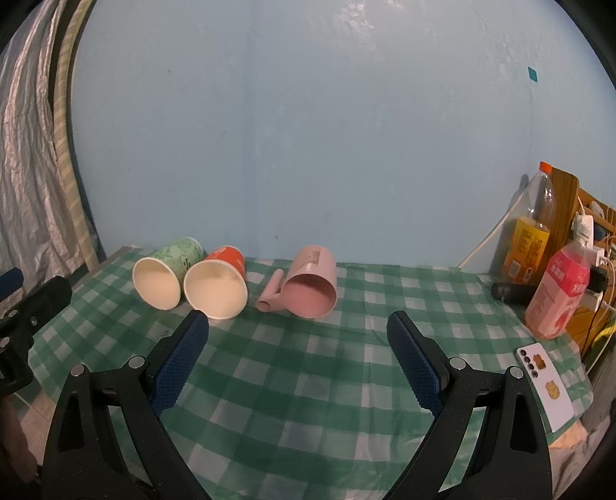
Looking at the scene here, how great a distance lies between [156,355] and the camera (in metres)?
0.070

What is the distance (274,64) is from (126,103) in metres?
0.335

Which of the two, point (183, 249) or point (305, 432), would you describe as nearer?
point (305, 432)

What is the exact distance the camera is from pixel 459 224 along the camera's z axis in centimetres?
37.8

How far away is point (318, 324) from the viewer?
0.306 meters

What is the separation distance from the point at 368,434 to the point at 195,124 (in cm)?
50.8

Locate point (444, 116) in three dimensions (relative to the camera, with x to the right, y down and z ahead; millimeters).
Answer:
(242, -222, 296)

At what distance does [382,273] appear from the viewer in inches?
16.41

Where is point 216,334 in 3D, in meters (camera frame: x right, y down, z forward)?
(-0.106, 0.109, 0.279)

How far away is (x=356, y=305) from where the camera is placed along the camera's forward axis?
1.114ft

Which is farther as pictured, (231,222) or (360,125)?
(231,222)

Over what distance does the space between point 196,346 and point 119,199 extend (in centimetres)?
55.0

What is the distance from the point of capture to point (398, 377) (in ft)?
0.727

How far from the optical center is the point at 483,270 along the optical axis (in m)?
0.402

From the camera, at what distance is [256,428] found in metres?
0.172

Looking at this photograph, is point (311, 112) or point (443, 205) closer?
point (311, 112)

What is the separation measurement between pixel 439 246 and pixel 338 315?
25.3 centimetres
